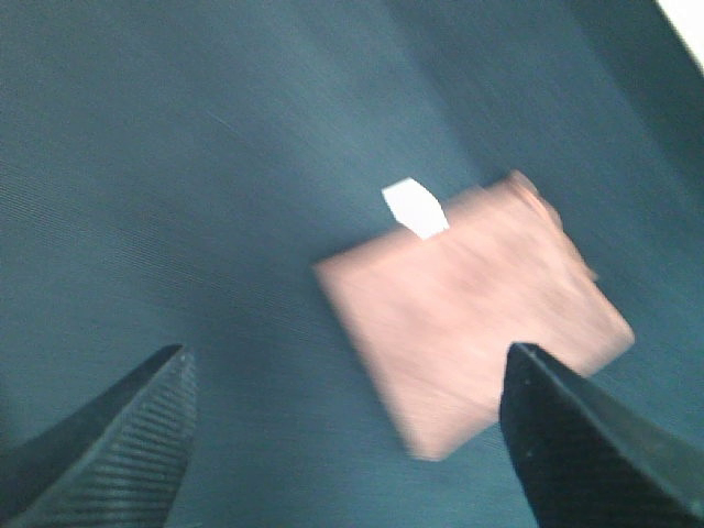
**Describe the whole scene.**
A pinkish-tan, roughly rectangular item that looks like folded cloth lies on a dark blue-green surface, with a small white tag-like piece at its edge. Two dark gripper fingers, at least one of them ridged, reach in from the bottom of the view. A bit of something bright white shows in the top right corner.

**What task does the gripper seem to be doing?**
Possibly picking up a folded cloth

**How far off is the towel at [473, 312] from whoever took this picture?**
Around 0.428 m.

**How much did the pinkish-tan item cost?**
The photo doesn't show its price, so I can't tell.

